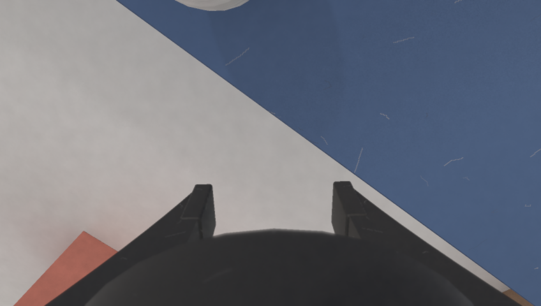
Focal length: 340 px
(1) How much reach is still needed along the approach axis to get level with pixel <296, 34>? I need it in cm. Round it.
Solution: Estimated 9 centimetres.
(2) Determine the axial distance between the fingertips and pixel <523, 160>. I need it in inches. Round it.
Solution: 3 inches along the approach axis.
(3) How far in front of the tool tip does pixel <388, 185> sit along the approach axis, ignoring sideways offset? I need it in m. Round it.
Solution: 0.10 metres ahead.
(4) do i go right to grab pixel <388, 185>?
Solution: Yes
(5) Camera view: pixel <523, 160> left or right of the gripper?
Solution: Going by the photo, right.
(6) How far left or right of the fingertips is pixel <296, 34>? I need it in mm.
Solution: Probably 14 millimetres right.
